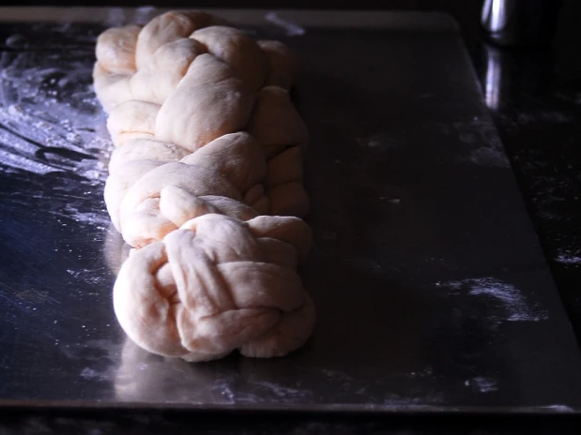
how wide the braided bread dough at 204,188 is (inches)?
Maybe 4.8 inches.
